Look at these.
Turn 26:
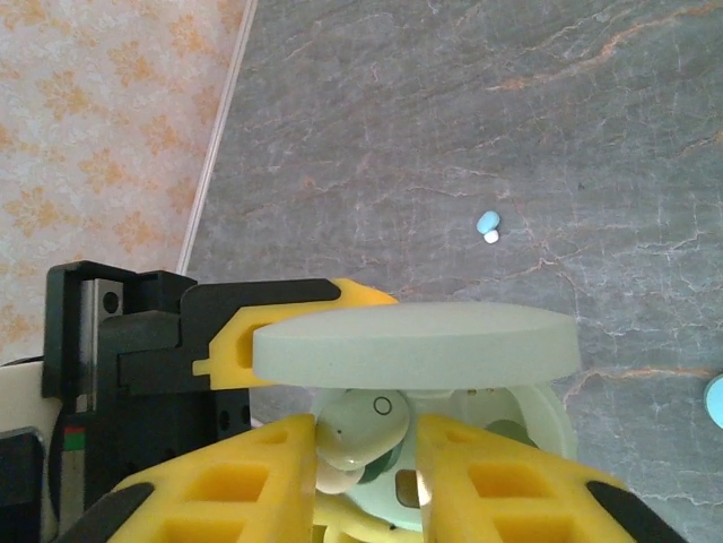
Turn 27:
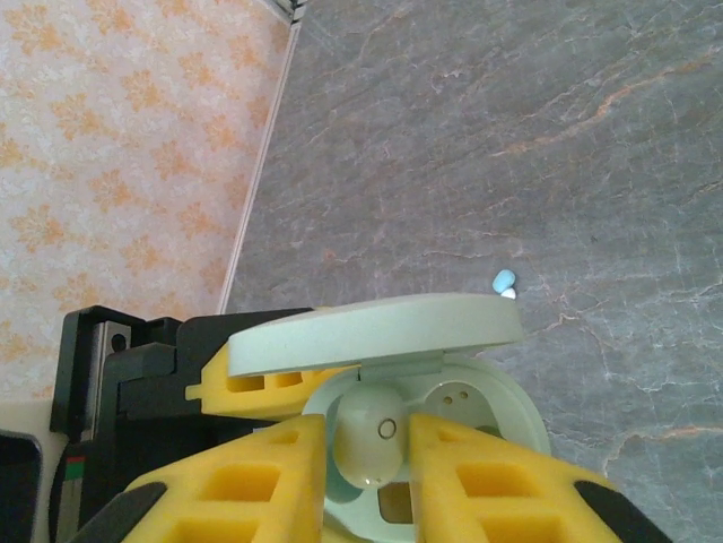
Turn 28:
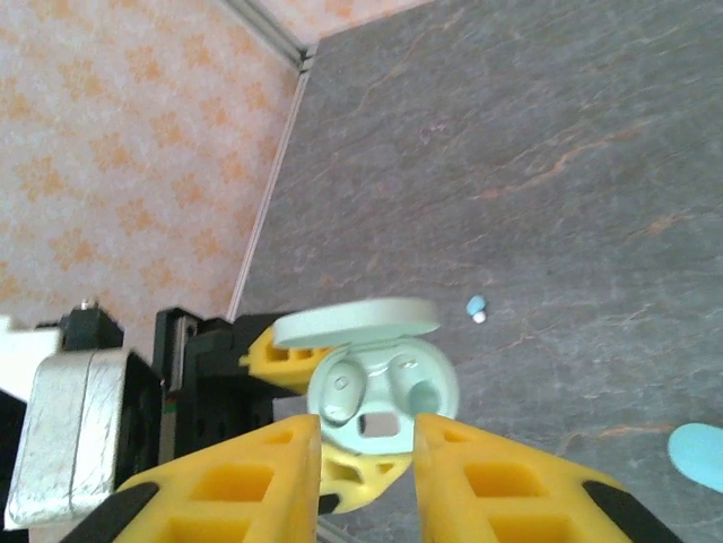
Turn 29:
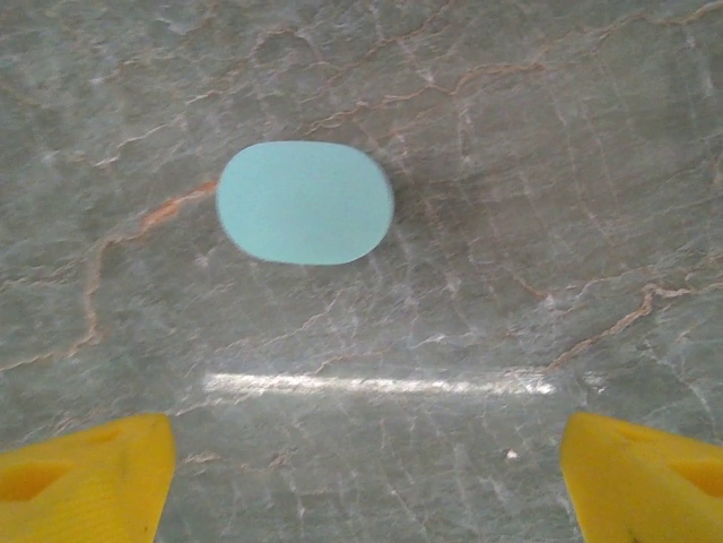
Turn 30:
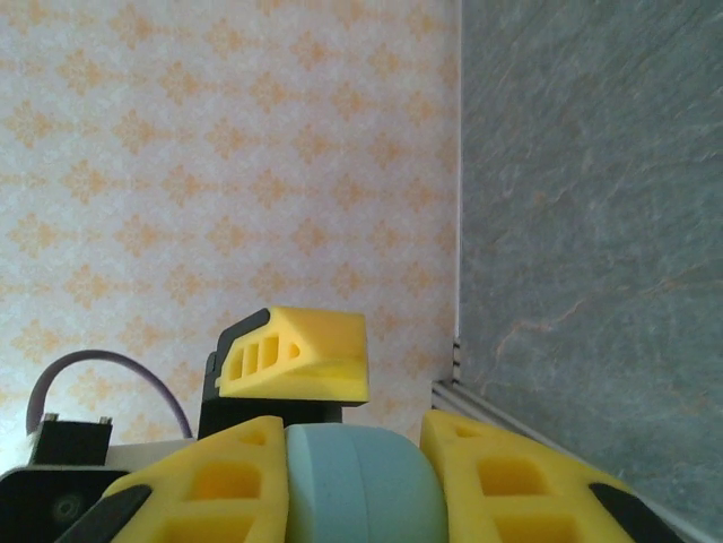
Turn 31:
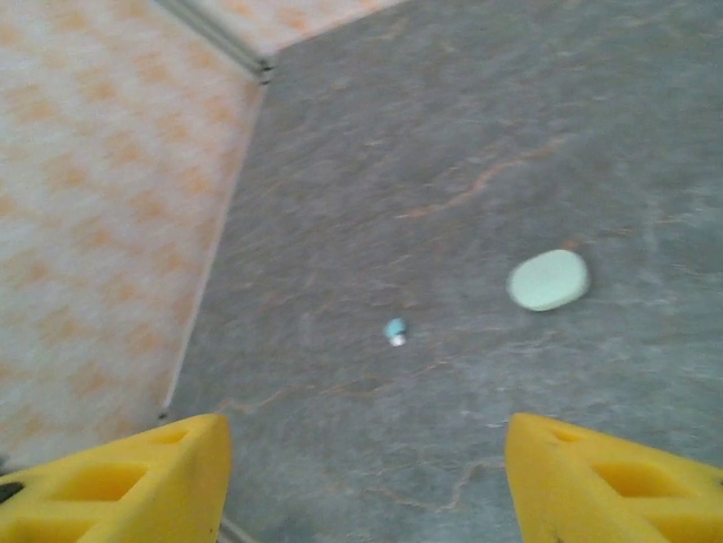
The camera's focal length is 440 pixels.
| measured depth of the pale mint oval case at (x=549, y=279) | 34.8 centimeters |
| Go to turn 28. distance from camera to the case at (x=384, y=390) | 16.2 centimeters |
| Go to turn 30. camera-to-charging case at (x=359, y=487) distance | 6.6 centimeters |
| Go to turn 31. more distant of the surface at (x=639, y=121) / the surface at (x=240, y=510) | The surface at (x=240, y=510) |
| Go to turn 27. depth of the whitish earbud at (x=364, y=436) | 8.9 centimeters |
